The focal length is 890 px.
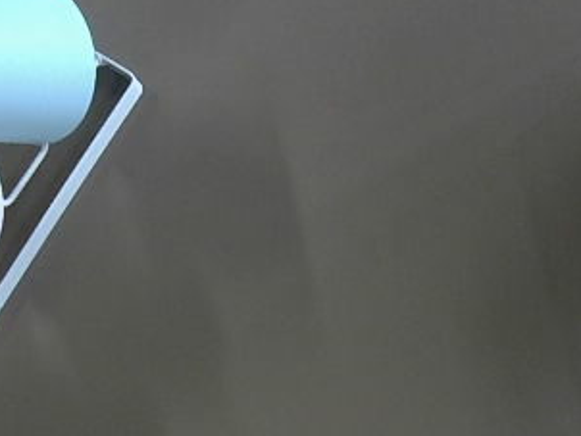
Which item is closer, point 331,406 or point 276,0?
point 331,406

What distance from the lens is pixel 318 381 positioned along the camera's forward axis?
457 mm

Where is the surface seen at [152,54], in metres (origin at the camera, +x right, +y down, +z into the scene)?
(-0.078, -0.092, 0.514)

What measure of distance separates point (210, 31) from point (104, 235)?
129mm

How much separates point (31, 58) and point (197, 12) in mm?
150

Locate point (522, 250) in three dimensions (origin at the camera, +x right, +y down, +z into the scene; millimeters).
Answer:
(117, 17, 458)

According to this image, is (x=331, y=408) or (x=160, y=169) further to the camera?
(x=160, y=169)

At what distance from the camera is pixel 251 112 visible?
0.497 m

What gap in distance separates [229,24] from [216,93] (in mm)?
41

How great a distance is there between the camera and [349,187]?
1.571 feet

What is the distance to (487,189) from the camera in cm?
46.8

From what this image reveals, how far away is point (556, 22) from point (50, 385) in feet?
1.086

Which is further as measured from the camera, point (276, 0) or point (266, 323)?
point (276, 0)

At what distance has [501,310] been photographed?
0.452 m

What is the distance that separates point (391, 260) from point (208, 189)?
107 mm

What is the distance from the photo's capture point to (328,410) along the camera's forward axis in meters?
0.453

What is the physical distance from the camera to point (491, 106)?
478mm

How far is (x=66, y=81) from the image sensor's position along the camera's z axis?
0.400 metres

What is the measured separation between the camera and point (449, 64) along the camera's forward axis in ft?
1.598

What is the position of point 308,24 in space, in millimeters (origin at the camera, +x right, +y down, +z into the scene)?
(10, -106, 504)

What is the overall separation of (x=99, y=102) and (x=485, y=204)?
8.66 inches
